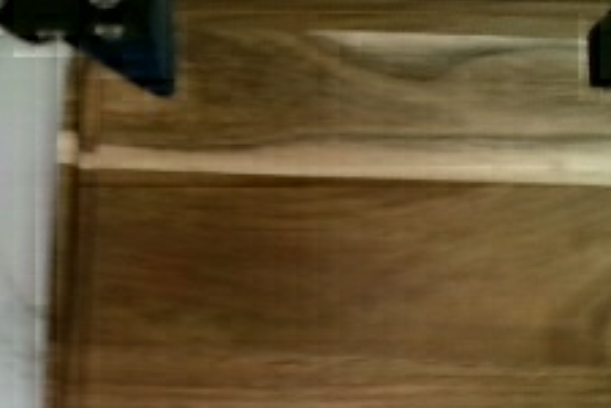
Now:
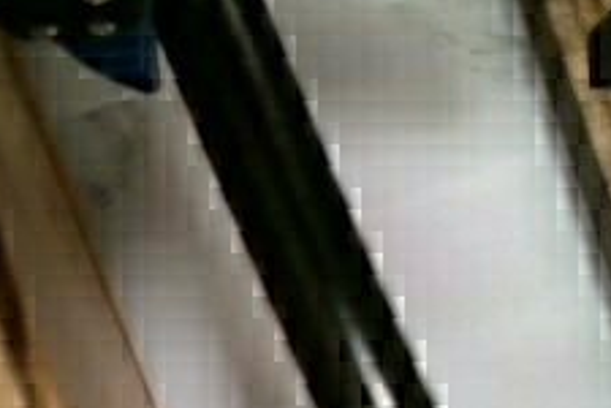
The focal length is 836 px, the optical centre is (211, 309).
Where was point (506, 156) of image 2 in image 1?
out of view
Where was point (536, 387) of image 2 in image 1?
out of view
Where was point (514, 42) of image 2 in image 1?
[41, 359]
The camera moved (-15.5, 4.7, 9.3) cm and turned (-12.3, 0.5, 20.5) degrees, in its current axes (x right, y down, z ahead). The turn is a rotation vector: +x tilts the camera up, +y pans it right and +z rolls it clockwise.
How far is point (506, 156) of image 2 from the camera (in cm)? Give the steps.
Same point in image 1: out of view, so can't triangulate
Depth: about 23.5 cm
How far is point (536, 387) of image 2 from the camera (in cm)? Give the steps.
Same point in image 1: out of view, so can't triangulate
Depth: about 23.6 cm
